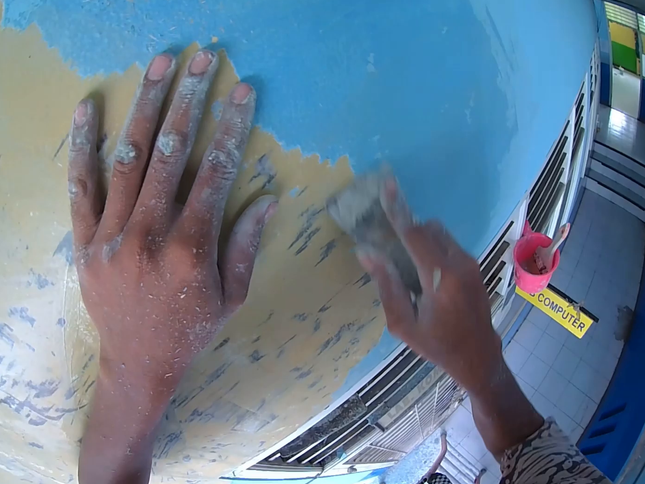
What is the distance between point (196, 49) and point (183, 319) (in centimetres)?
14.4

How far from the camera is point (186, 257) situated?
0.387 feet

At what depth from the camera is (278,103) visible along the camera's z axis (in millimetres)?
159

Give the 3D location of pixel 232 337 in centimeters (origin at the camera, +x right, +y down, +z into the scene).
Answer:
(-7.4, 7.9, 21.9)

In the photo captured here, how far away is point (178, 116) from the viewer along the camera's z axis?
11.3 centimetres

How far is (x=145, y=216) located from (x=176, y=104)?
5.6cm

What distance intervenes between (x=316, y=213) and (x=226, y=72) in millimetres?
120

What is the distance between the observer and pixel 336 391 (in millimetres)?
376

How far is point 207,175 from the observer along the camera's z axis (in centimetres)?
12.8

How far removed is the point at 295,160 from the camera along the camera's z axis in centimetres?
18.4

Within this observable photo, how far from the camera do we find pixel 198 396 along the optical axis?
8.89 inches

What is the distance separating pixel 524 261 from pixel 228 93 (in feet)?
2.851

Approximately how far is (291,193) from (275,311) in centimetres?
10.3

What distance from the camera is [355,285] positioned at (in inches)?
11.12

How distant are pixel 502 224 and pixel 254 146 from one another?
0.520 metres

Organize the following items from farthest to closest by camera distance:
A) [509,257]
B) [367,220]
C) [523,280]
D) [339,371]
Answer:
[509,257] > [523,280] > [339,371] > [367,220]

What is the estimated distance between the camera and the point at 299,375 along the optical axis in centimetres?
30.2

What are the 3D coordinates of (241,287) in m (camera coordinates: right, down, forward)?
(-0.047, 0.027, 0.162)

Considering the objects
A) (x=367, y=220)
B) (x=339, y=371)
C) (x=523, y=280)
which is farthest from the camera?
(x=523, y=280)

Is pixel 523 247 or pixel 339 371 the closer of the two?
pixel 339 371

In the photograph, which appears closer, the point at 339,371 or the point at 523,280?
the point at 339,371

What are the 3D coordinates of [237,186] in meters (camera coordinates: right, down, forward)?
(-0.052, -0.035, 0.169)
